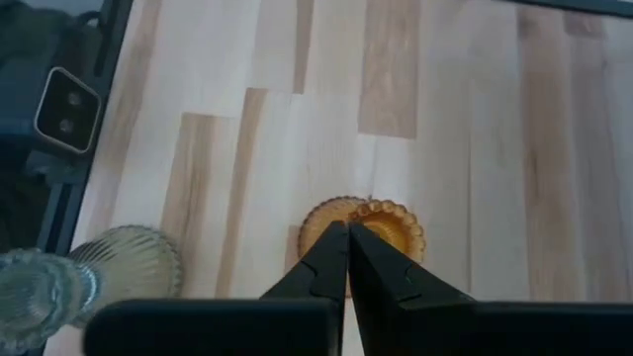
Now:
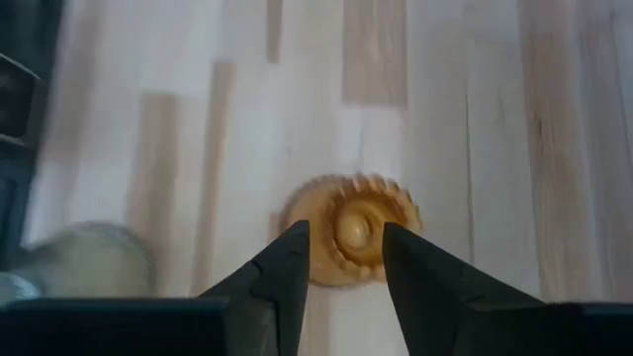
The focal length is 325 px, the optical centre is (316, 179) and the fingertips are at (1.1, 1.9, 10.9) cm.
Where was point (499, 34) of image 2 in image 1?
[499, 74]
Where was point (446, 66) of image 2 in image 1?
[452, 103]
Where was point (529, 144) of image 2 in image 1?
[524, 177]
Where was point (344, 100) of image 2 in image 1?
[360, 129]
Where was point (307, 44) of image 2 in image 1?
[329, 75]
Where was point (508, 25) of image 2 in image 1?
[509, 66]
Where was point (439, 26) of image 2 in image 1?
[447, 65]
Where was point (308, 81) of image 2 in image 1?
[328, 109]
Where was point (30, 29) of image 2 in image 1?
[94, 55]
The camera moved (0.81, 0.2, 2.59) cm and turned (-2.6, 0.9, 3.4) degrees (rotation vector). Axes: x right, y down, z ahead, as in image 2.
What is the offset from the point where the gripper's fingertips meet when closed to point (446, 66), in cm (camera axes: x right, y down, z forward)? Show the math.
In image 1: (452, 103)
Lens distortion: small
Without the rotation = (452, 103) rotated by (2.6, -0.9, -3.4) degrees = (442, 80)
Disparity in y = 80 - 66 = 14 px
Pixels from centre = 80 - 179 = -99 px
Depth = (focal length · move down - pixels from centre · move ahead) / disparity = (325 · 0.2 - (-99) · 2.59) / 14 = (65 - (-256.41)) / 14 = 321.41 / 14 = 23.0 cm
Right of the camera = (x - centre x) · depth / focal length = (446 - 316) · 23.0 / 325 = 9.2 cm
Down from the camera = (y - centre y) · depth / focal length = (66 - 179) · 23.0 / 325 = -8.0 cm
Offset = (right, down, depth) - fingertips = (9.2, -8.0, 23.0) - (1.1, 1.9, 10.9) = (8.1, -9.9, 12.1) cm
Would the fingertips close on that exact spot? no
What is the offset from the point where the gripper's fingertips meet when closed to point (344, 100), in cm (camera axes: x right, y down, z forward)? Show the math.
In image 1: (360, 129)
Lens distortion: small, but there's too little parallax to triangulate reliably
Depth ≈ 21.9 cm
Right of the camera = (x - centre x) · depth / focal length = (344 - 316) · 21.9 / 325 = 1.9 cm
Down from the camera = (y - centre y) · depth / focal length = (100 - 179) · 21.9 / 325 = -5.3 cm
Offset = (right, down, depth) - fingertips = (1.9, -5.3, 21.9) - (1.1, 1.9, 10.9) = (0.8, -7.2, 11.0) cm
Would the fingertips close on that exact spot? no
